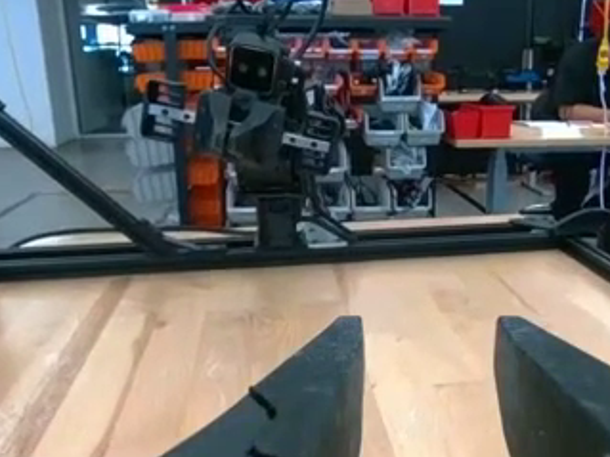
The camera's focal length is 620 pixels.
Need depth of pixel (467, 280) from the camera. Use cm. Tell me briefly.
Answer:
Looking through the camera, pixel (467, 280) is about 69.0 centimetres away.
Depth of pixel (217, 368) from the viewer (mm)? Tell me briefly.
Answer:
From the viewpoint of this photo, pixel (217, 368) is 521 millimetres away.
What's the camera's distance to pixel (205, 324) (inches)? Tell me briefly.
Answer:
The depth of pixel (205, 324) is 23.9 inches.
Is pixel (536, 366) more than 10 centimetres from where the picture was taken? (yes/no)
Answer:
No.
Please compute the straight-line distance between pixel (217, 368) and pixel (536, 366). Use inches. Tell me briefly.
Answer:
The 3D distance between pixel (217, 368) and pixel (536, 366) comes to 18.2 inches.
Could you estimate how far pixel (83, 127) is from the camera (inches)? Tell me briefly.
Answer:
The z-distance from the camera to pixel (83, 127) is 220.7 inches.
